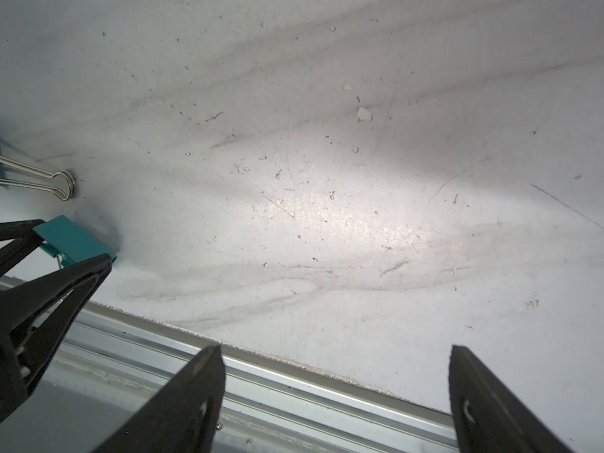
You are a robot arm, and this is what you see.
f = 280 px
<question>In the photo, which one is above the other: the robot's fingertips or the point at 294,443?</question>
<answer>The robot's fingertips</answer>
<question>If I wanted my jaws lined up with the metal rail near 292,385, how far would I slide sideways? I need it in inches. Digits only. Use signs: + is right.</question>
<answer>-1.5</answer>
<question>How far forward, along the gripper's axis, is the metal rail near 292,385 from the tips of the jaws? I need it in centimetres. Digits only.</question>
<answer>8.0</answer>
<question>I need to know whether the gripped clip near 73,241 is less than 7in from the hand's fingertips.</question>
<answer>No</answer>
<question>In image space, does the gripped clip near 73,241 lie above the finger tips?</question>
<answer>Yes</answer>
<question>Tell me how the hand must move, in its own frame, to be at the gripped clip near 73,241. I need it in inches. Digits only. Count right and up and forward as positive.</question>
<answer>(-7.7, -1.2, 4.3)</answer>
